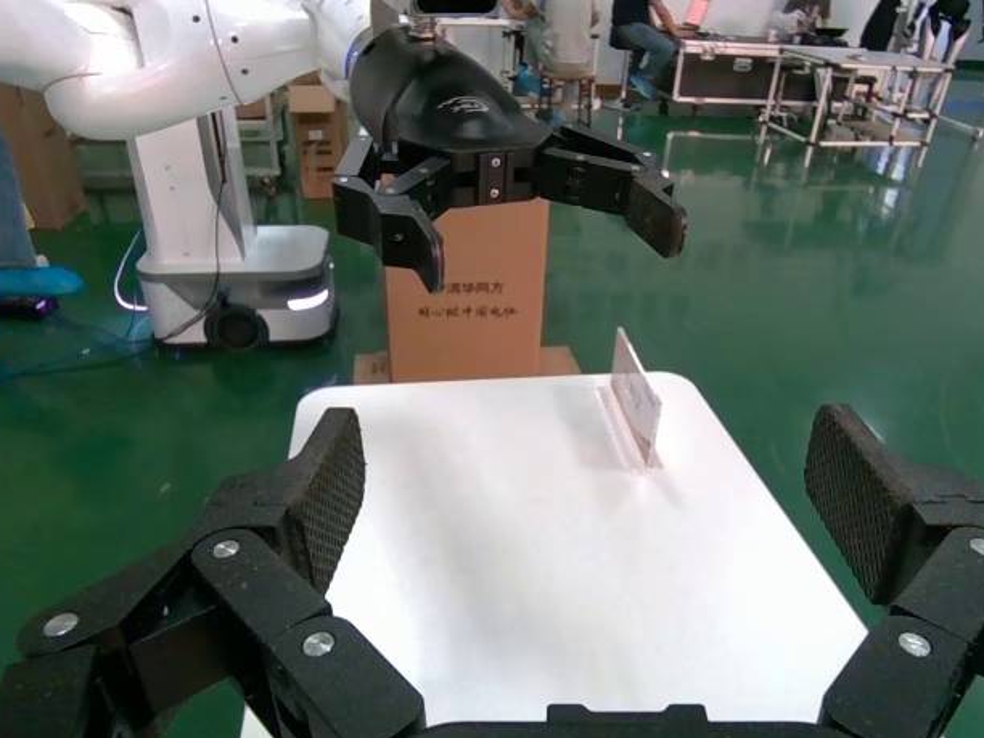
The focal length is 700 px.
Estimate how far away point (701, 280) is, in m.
2.97
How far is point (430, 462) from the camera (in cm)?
85.2
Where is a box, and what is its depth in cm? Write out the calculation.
Position in the image: (462, 330)
Opposite edges: (386, 295), (544, 287)
Apparent span = √((544 − 386)² + (295 − 287)²) = 158 px
Actual span ≈ 37.2 cm
Distance from the camera = focal length × actual span ÷ apparent span = 700 × 37.2 ÷ 158 = 164.8 cm
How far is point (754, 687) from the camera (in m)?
0.60
